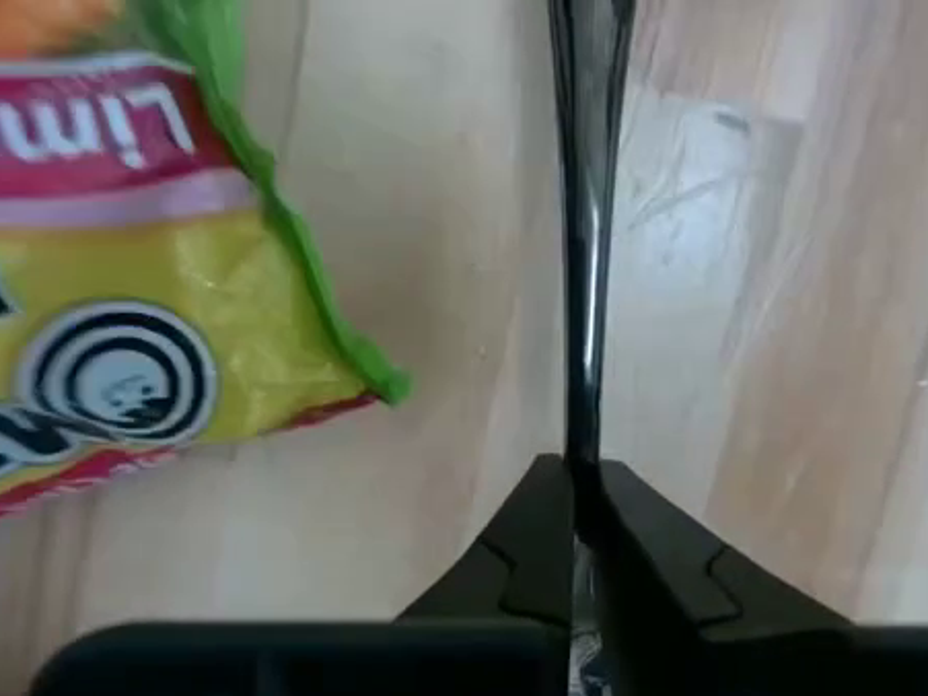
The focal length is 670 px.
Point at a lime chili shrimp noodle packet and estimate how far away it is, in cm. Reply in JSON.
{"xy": [50, 309], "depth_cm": 8.4}
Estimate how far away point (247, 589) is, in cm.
12.4
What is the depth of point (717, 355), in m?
0.124
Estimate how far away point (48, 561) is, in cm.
12.1
